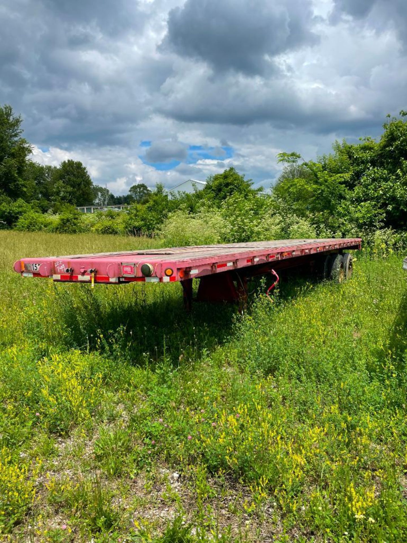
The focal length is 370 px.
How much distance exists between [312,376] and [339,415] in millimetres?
690

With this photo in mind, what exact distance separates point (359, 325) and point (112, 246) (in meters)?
9.16

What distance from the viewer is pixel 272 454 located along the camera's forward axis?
247 centimetres

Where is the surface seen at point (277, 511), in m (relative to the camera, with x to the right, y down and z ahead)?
(0.44, 1.42, 2.19)

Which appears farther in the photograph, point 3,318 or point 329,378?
point 3,318

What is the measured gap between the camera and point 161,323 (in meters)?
5.21

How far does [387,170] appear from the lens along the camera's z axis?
1388 cm

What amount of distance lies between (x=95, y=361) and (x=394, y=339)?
3545 mm

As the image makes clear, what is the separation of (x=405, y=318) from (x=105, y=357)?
4272 millimetres

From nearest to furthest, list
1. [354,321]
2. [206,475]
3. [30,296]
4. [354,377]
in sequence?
[206,475] → [354,377] → [354,321] → [30,296]

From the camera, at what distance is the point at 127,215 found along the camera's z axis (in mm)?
22719

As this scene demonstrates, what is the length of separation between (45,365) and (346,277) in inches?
292

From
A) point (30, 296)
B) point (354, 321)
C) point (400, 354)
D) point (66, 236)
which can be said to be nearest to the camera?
point (400, 354)

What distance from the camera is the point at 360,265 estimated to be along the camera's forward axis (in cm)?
1037

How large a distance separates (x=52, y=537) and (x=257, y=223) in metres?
11.9

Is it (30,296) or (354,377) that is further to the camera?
(30,296)

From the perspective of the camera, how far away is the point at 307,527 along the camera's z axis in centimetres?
207

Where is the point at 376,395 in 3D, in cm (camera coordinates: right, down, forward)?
(149, 107, 318)

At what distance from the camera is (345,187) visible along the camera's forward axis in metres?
14.1

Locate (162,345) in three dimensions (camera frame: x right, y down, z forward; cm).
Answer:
(-51, 91, 452)

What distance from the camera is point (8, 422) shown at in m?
2.94

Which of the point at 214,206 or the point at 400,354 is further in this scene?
the point at 214,206

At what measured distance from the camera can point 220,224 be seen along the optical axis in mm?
13320
